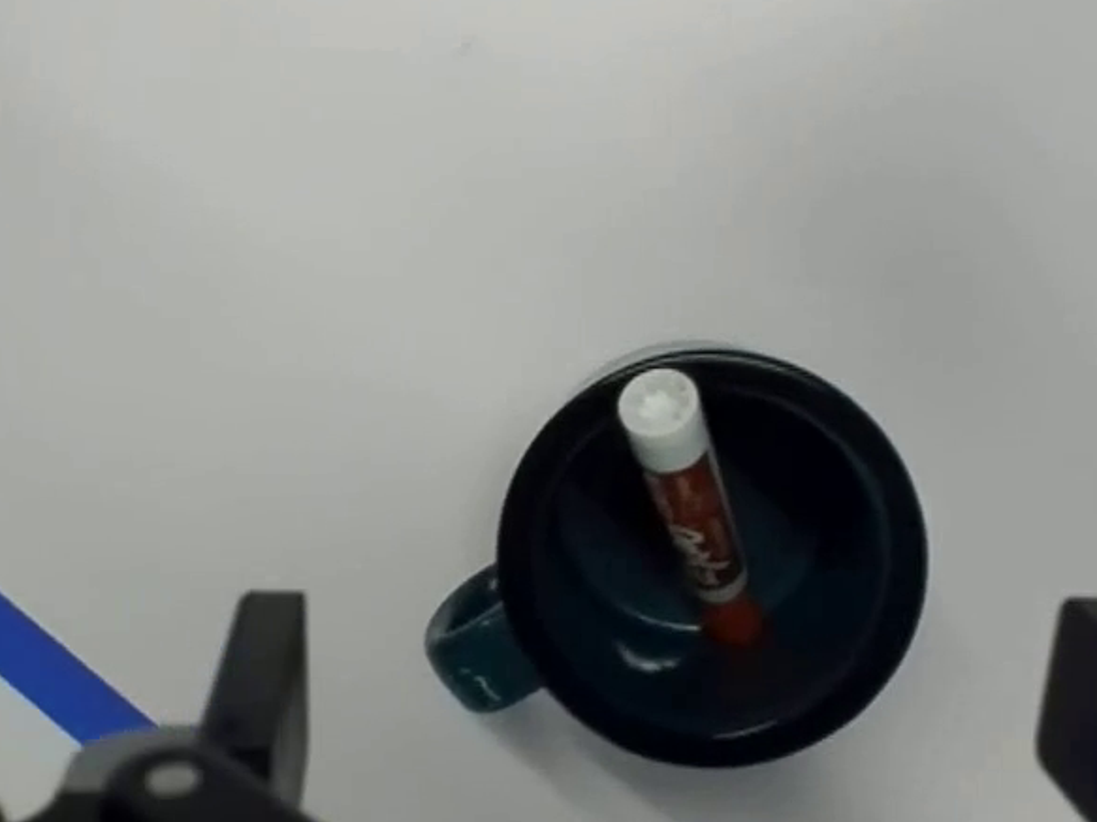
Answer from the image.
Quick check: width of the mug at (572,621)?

approximately 10.2 cm

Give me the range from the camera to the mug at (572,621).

approximately 36.5 cm

